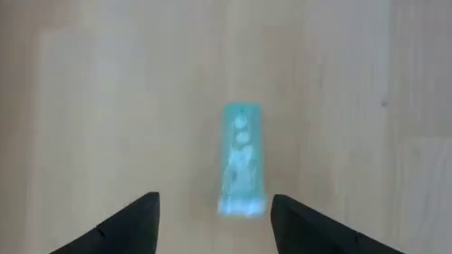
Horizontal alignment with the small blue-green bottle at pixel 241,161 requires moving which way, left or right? Right
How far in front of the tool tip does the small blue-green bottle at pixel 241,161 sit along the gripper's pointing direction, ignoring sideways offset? 7.2 centimetres
